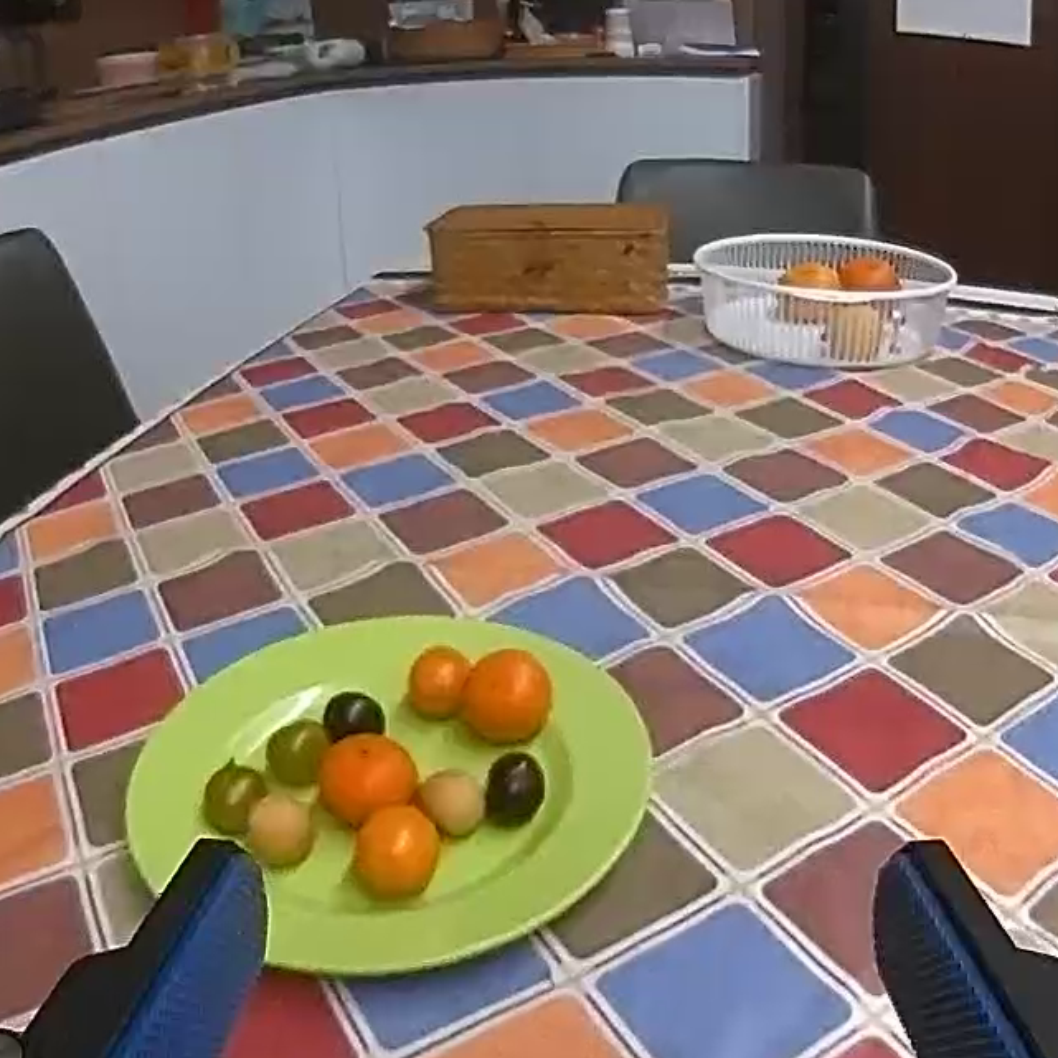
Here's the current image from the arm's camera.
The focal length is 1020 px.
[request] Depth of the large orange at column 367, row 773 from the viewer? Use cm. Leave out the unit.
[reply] 38.9
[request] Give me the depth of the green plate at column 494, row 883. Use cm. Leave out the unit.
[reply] 36.7
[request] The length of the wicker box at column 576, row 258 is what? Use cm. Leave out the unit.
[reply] 25.4
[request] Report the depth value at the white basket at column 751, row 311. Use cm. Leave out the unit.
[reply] 90.1
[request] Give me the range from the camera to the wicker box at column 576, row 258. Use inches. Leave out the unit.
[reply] 40.8
